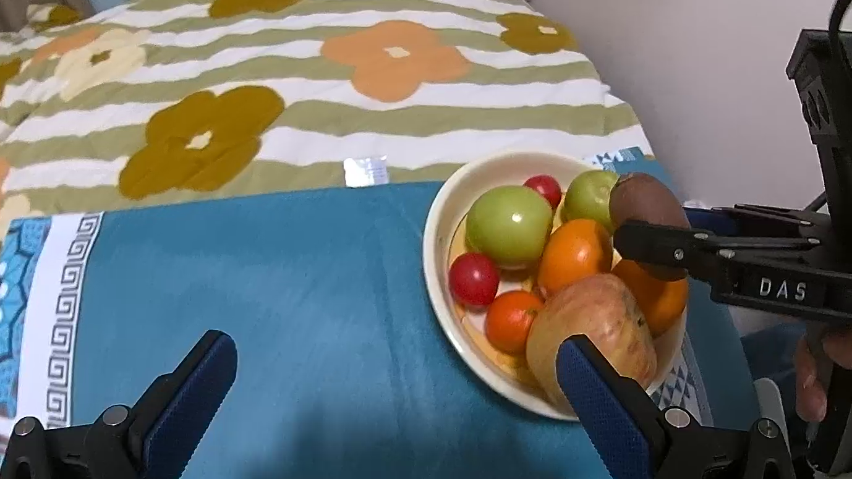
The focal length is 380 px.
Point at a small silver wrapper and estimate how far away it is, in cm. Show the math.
Position in the image: (365, 170)
Endpoints: (344, 173), (387, 171)
Apparent size = √((387 − 344)² + (173 − 171)²) = 43 px
Physical size ≈ 6.1 cm
Distance = focal length × physical size / apparent size = 380 × 6.1 / 43 = 53.9 cm
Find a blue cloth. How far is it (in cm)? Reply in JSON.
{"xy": [290, 293], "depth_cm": 23.3}
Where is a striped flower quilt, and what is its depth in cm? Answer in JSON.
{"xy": [290, 83], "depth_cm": 62.2}
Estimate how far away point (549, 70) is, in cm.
71.6
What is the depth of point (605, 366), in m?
0.087
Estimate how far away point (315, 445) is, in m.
0.183
